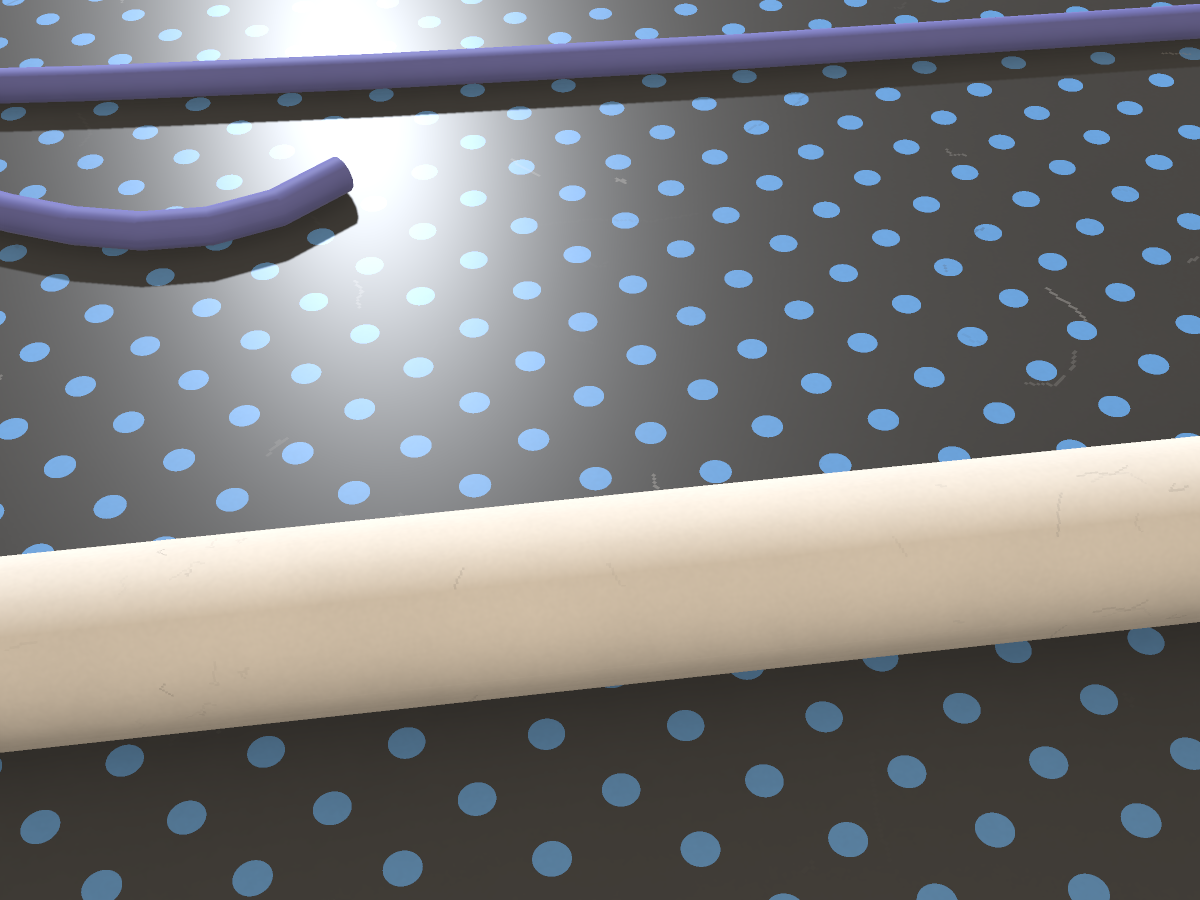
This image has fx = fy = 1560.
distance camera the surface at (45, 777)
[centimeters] 20.1
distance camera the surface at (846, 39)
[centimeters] 31.2
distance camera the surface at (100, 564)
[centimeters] 19.3
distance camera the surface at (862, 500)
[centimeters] 19.8
